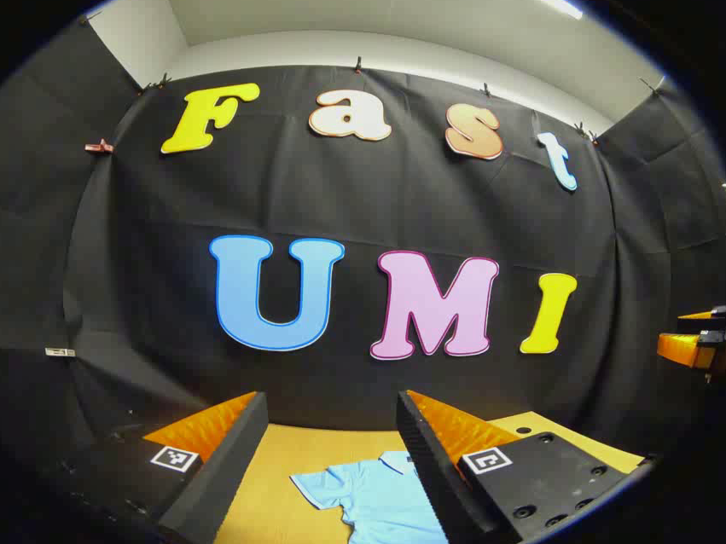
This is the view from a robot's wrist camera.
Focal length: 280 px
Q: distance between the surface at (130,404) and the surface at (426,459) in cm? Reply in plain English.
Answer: About 91.0 centimeters.
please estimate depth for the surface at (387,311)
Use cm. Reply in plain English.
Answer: It's 67.5 centimeters away.
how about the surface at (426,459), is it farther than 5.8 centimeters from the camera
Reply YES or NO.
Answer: YES
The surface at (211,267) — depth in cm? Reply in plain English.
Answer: Roughly 60.9 centimeters.
